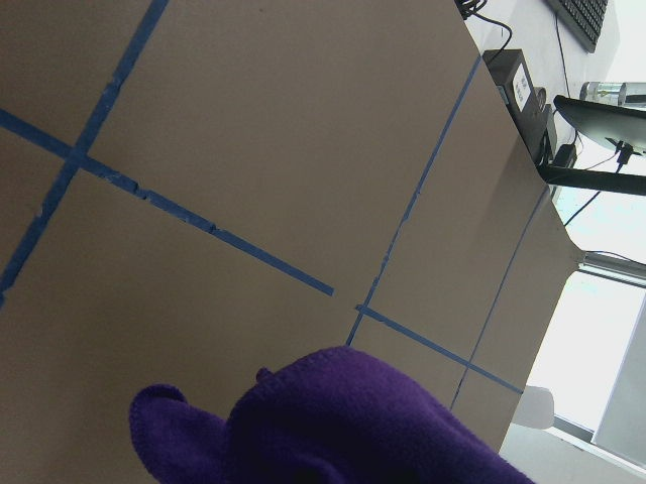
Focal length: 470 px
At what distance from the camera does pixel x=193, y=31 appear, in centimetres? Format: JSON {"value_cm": 36.6}
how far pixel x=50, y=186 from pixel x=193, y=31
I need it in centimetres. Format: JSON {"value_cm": 15.9}
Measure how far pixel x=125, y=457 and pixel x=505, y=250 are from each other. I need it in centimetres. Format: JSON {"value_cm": 74.0}
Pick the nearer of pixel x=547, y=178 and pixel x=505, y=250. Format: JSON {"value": "pixel x=505, y=250"}
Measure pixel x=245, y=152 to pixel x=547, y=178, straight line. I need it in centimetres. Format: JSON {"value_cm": 85.0}
